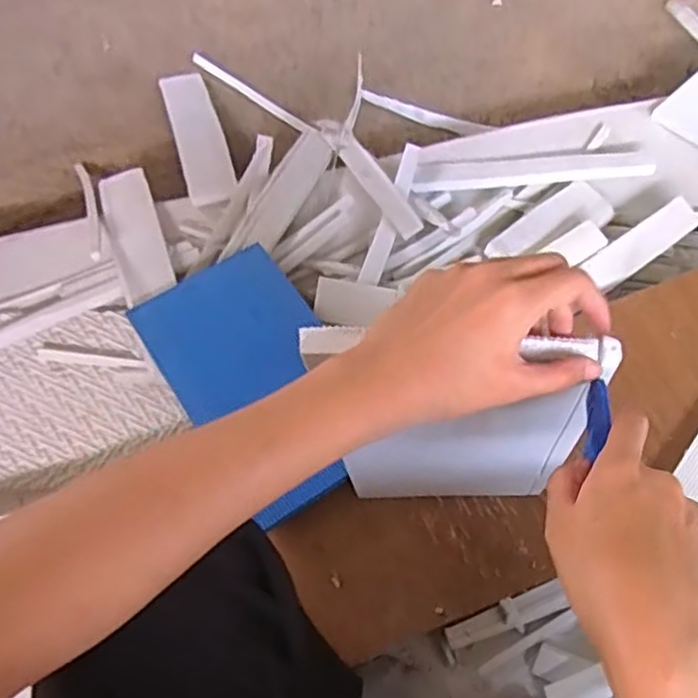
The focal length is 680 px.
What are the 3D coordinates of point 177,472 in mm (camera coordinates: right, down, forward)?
(-71, 54, 301)

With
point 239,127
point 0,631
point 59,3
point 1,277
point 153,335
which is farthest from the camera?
point 59,3

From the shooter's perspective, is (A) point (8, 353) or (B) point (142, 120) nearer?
(A) point (8, 353)

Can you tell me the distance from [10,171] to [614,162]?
761 millimetres

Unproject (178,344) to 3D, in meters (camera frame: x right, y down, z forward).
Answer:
(-0.160, 0.001, 0.712)

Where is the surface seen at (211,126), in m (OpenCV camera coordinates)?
(-0.163, -0.272, 0.961)

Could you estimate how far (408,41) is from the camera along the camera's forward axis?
1.031 m

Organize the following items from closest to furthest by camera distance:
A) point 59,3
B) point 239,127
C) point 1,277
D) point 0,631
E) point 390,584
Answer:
point 0,631 → point 390,584 → point 1,277 → point 239,127 → point 59,3

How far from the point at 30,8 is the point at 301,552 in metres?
0.887

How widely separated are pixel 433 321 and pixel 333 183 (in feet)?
1.765

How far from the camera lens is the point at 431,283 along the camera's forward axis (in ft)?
1.132

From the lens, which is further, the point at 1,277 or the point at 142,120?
the point at 142,120

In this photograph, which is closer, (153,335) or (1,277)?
(153,335)

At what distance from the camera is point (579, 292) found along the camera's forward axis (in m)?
0.329

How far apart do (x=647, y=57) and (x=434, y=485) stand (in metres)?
0.722

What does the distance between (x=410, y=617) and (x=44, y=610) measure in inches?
14.64

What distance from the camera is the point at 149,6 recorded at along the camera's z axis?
1.083 metres

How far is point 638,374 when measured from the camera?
0.630 metres

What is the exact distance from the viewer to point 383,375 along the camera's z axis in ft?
1.039

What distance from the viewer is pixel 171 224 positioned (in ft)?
2.740

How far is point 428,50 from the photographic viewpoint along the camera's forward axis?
1020 millimetres

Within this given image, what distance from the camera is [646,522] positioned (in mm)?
250

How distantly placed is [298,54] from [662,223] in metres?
0.583
